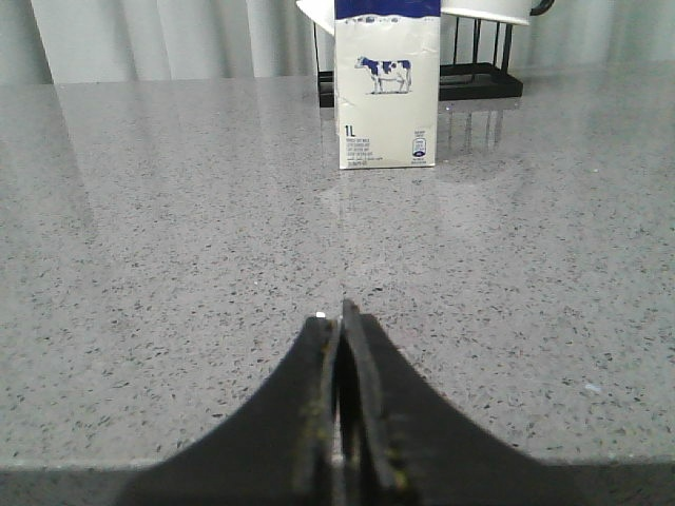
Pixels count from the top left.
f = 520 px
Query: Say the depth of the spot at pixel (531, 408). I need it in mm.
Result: approx. 187 mm
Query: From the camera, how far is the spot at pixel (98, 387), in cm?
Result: approx. 20.6 cm
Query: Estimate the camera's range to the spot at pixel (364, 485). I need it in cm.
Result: approx. 7.4 cm
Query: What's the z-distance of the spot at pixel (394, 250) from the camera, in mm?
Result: approx. 290 mm
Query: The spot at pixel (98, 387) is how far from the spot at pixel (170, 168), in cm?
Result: approx. 25.0 cm
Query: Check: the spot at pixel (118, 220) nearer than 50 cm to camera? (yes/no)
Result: yes
